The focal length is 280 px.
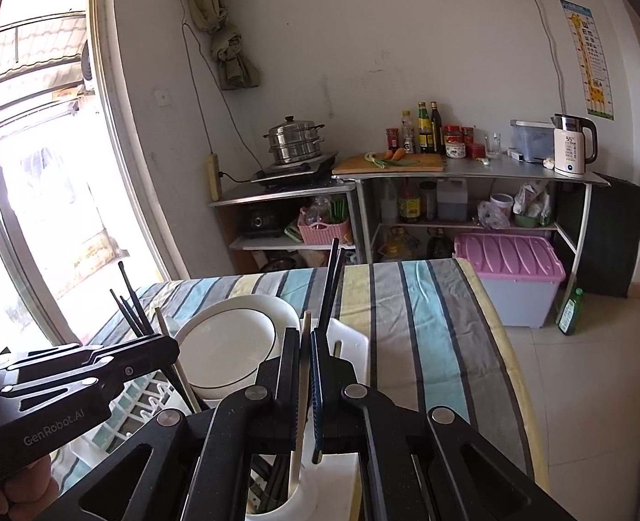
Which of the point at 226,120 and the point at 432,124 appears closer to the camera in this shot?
the point at 432,124

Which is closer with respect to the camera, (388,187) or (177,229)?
(177,229)

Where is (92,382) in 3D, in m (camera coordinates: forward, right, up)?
(0.078, -0.093, -0.050)

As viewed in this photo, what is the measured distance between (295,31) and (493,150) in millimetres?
1175

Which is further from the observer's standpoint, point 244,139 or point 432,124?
point 244,139

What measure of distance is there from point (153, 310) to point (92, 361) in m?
0.43

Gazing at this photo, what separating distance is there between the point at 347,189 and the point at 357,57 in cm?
77.7

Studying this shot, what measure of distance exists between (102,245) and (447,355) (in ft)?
13.06

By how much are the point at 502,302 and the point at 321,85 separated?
1.36 meters

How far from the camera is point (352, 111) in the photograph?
1307 millimetres

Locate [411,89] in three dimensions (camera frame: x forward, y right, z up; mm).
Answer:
(1149, 462, 839)

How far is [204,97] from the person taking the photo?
1.18 metres

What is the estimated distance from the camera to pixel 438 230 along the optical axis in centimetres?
136.6

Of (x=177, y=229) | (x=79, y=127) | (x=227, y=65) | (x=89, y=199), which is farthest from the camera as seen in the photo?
(x=89, y=199)

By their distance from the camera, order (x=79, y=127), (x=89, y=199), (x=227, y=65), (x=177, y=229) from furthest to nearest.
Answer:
(x=89, y=199), (x=79, y=127), (x=227, y=65), (x=177, y=229)

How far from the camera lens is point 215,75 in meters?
1.23

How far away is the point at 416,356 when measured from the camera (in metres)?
0.30

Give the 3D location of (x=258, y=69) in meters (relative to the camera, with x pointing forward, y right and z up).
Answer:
(1.306, -0.328, 1.096)

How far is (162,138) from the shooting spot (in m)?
1.00

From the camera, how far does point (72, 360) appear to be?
109 millimetres

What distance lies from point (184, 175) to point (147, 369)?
1230mm

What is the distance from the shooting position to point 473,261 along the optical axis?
1076 millimetres

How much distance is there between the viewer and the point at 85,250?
8.661ft
